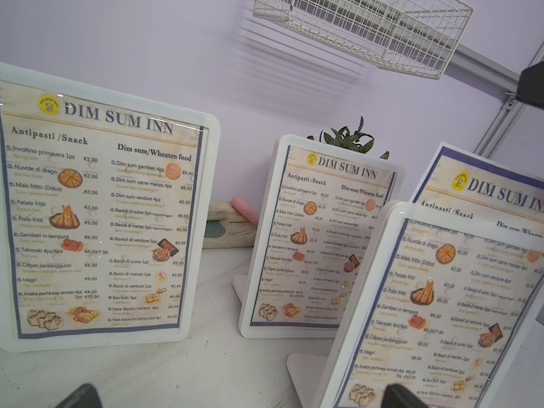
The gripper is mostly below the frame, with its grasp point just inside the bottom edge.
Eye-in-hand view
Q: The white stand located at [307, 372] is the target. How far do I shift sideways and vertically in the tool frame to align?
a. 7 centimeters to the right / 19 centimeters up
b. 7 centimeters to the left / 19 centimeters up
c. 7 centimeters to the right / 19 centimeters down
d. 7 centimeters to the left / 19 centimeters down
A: c
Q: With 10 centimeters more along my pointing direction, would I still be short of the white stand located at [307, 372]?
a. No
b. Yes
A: b
